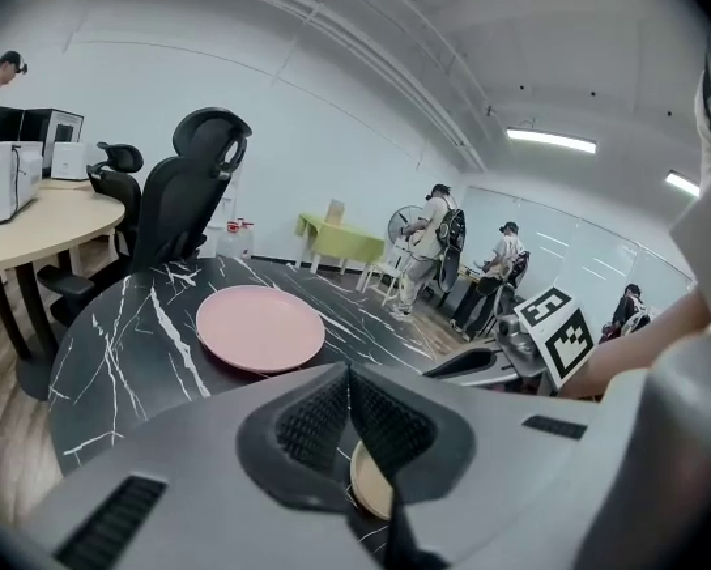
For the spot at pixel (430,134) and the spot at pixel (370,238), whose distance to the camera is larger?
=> the spot at pixel (430,134)
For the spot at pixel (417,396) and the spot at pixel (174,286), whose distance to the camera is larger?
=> the spot at pixel (174,286)
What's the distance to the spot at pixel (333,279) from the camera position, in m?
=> 2.7 meters
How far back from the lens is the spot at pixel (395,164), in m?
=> 2.6 meters
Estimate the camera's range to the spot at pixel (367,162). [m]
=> 2.4 meters
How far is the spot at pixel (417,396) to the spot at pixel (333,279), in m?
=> 2.7 meters
